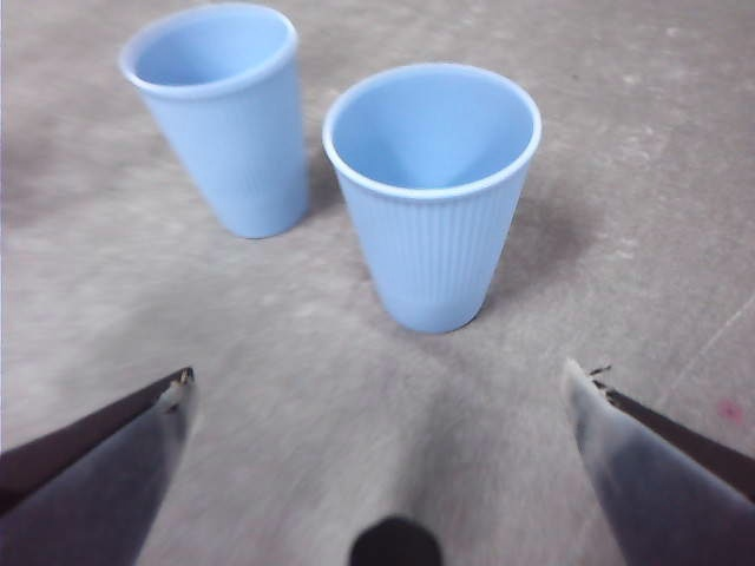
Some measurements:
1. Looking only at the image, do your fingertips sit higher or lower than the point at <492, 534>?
higher
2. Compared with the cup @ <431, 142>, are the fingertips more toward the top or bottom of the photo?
bottom
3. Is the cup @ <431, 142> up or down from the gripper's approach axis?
up
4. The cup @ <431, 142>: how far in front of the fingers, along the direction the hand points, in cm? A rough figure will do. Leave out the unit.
14
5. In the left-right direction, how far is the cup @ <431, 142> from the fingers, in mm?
right 21
